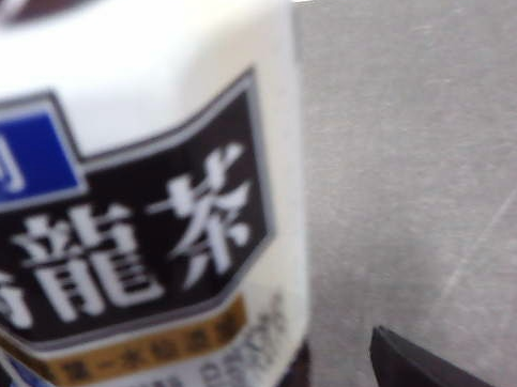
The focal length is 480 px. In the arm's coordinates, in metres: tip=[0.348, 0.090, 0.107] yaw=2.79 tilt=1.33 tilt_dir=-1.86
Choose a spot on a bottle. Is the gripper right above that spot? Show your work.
Bottle: pixel (80, 139)
Going straight down, the gripper lands: below the picture
Error right in the picture ≈ 0.005 m
Error up in the picture ≈ -0.037 m, ignoring height (the point only appears above the landing spot because of the viewpoint)
Picture right, in the arm's axes = (cos(yaw), sin(yaw)) = (cos(2.79), sin(2.79)) = (-0.939, 0.344)
Picture up, in the arm's axes = (-sin(yaw), cos(yaw)) = (-0.344, -0.939)
Move = error right × picture right + error up × picture up = 0.005 × (-0.939, 0.344) + (-0.037) × (-0.344, -0.939) = (0.008, 0.036) m
Goal = tip + move = (0.348, 0.090) + (0.008, 0.036) = (0.356, 0.126) m
Length of the move = √(0.008² + 0.036²) = 0.037 m
Lined up (within 0.02 m)? 0.037 ≥ 0.02, so no
